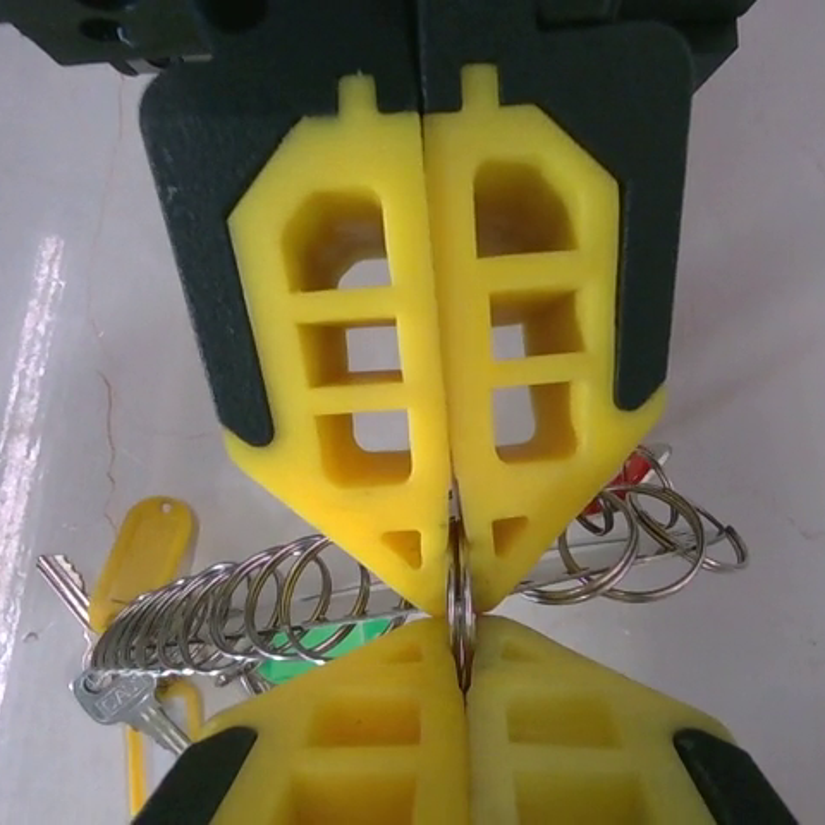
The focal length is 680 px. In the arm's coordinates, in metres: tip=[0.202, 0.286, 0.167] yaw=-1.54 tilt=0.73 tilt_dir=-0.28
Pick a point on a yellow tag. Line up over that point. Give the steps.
Yellow tag: pixel (143, 550)
Spot straight below the gripper: (348, 597)
Error right in the picture ~ -0.069 m
Error up in the picture ~ 0.015 m
Picture right, in the arm's axes = (cos(yaw), sin(yaw)) = (cos(-1.54), sin(-1.54)) = (0.031, -1.000)
Picture up, in the arm's axes = (-sin(yaw), cos(yaw)) = (1.000, 0.031)
Move = error right * picture right + error up * picture up = -0.069 * (0.031, -1.000) + 0.015 * (1.000, 0.031) = (0.013, 0.069) m
Goal = tip + move = (0.202, 0.286) + (0.013, 0.069) = (0.215, 0.355) m
Length of the move = sqrt(0.013**2 + 0.069**2) = 0.070 m
Already lined up (within 0.02 m)? 0.070 >= 0.02, so no
